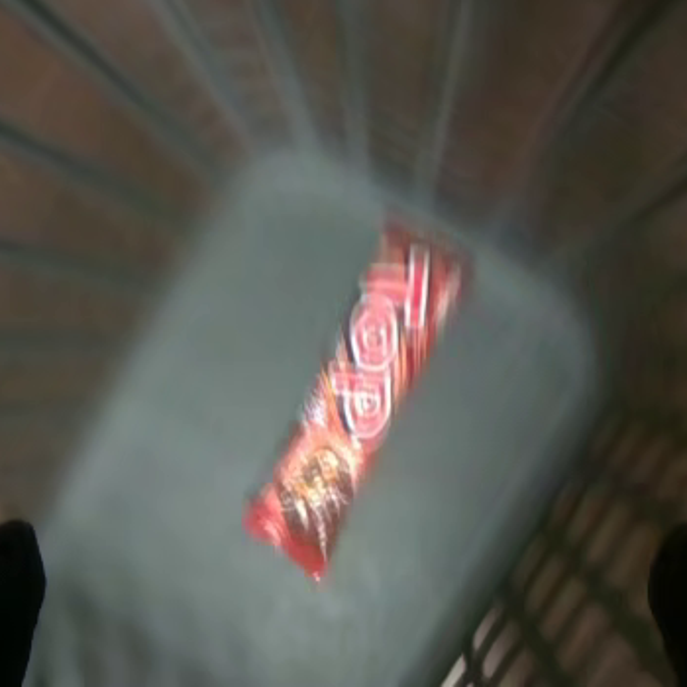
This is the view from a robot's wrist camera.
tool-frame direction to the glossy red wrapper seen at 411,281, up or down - Down.
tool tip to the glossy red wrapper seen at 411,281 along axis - 24.6 centimeters.
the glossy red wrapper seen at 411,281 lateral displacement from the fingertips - 3.8 centimeters to the right.
